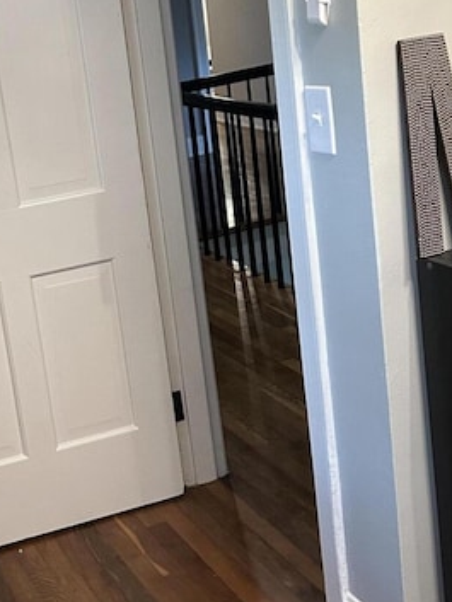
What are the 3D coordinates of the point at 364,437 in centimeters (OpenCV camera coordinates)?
(26, 26, 213)

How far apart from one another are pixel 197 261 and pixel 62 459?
0.66 meters

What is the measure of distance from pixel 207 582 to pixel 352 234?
1.07 meters

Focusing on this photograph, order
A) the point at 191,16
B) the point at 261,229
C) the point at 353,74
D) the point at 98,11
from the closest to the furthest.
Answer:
the point at 353,74 → the point at 98,11 → the point at 261,229 → the point at 191,16

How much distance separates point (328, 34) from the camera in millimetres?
1903

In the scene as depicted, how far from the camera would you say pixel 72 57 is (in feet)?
8.70

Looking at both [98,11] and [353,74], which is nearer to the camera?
[353,74]

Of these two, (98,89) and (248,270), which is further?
(248,270)

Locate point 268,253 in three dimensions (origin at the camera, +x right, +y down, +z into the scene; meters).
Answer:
(0.20, -0.23, 5.15)

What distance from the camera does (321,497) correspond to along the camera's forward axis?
2.31 metres

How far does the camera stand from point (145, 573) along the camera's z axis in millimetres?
2706

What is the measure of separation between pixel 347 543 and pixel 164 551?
67 cm

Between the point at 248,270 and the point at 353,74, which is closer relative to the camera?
the point at 353,74

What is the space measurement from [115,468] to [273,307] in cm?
171

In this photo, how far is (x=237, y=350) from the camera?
4.10 m

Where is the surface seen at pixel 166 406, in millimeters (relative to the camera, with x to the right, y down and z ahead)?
(-167, 290, 2974)

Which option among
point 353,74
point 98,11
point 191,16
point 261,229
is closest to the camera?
point 353,74

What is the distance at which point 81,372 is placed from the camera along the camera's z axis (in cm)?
286

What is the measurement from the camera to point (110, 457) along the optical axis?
2.94 metres

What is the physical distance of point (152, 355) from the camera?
9.62 feet

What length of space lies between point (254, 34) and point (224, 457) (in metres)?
5.53

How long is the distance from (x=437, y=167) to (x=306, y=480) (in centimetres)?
139

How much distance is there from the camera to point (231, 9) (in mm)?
8350
